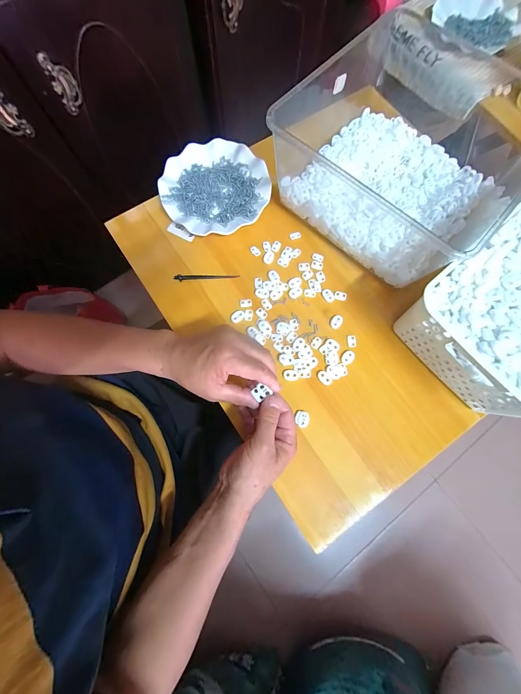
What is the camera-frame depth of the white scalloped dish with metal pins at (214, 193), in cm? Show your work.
Opposite edges: (157, 186), (271, 186)
True size across the view ≈ 19.6 cm
Size in pixels = 271 - 157 = 114 px
Focal length ≈ 260 px
Depth = focal length × true size / size in pixels = 260 × 19.6 / 114 = 44.7 cm
